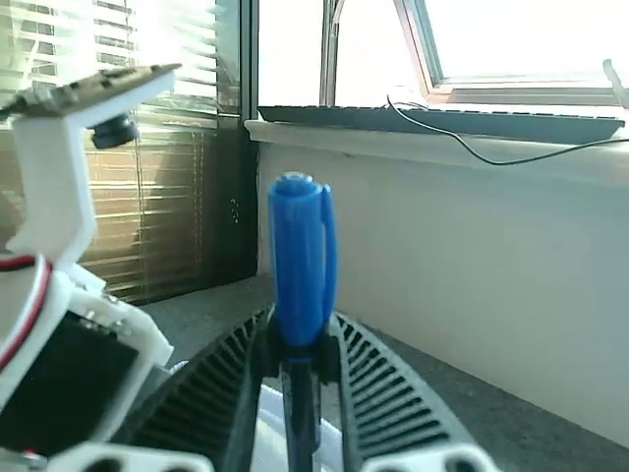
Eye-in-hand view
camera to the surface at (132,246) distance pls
0.676 m

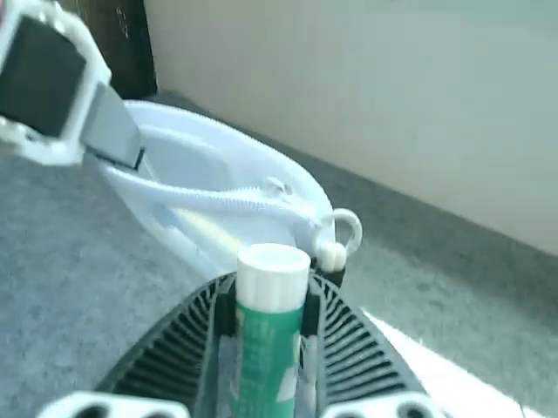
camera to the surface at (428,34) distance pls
0.406 m

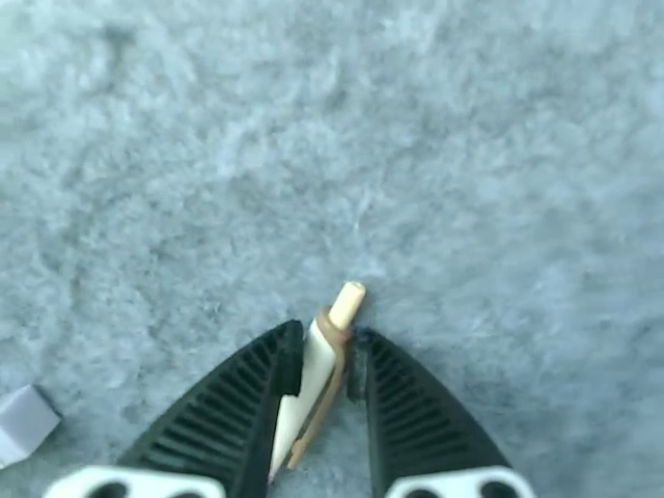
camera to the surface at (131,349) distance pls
0.133 m

